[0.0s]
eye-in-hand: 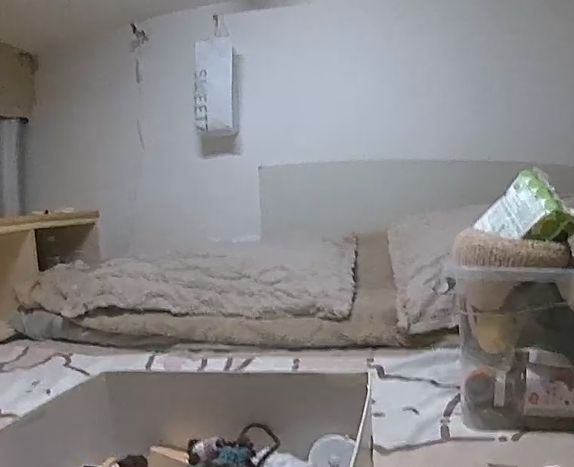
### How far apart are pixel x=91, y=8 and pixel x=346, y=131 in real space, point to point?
896 mm

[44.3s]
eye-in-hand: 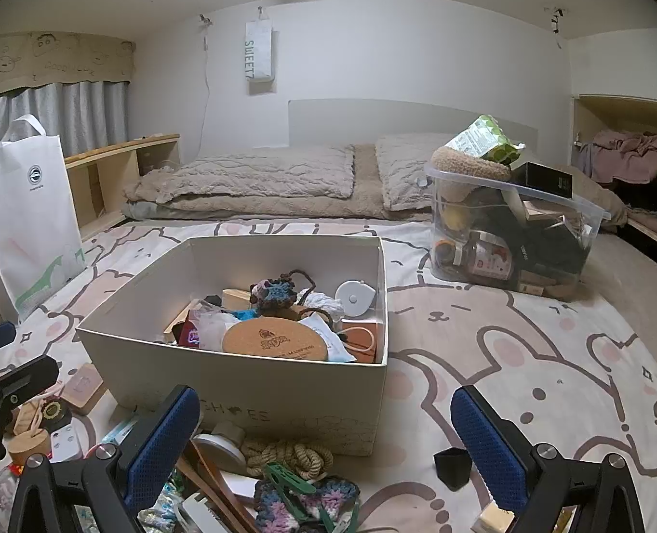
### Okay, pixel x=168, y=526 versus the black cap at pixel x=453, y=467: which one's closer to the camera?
Pixel x=168, y=526, it seems.

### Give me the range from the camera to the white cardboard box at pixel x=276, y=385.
It's 195 mm away.

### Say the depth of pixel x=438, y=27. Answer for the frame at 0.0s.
1296 mm.

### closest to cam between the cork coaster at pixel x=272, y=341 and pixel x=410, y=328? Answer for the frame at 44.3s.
The cork coaster at pixel x=272, y=341 is closest.

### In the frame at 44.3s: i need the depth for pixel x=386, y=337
Approximately 205 mm.

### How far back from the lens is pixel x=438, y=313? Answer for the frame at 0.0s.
The depth is 895 mm.

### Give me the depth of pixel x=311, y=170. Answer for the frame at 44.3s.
Pixel x=311, y=170 sits about 947 mm away.

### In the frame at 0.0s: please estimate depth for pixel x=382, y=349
That's 904 mm.

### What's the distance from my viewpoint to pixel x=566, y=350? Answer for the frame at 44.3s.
About 321 mm.

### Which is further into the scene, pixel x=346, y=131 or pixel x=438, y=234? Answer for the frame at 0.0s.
That would be pixel x=346, y=131.

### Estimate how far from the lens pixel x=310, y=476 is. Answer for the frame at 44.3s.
Its depth is about 177 mm.

